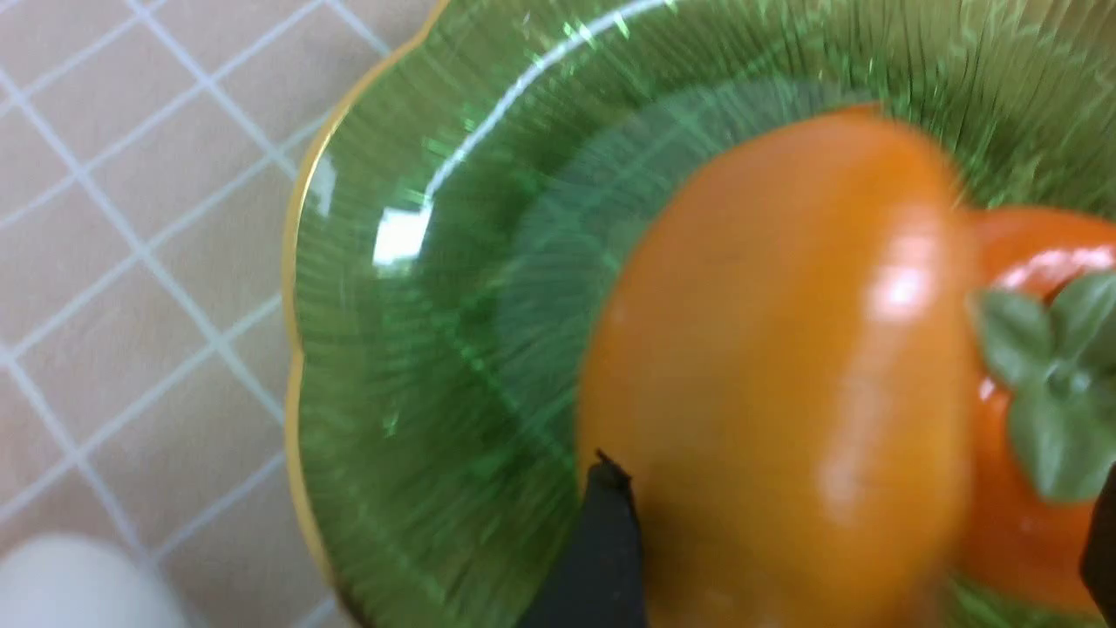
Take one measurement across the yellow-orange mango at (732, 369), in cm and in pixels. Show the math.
Actual span ≈ 5.6 cm
Opposite edges: (585, 369), (975, 369)
Apparent span = 975 − 585 = 390 px
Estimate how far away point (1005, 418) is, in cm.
13.8
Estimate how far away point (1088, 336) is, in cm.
14.0
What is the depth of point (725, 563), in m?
0.099
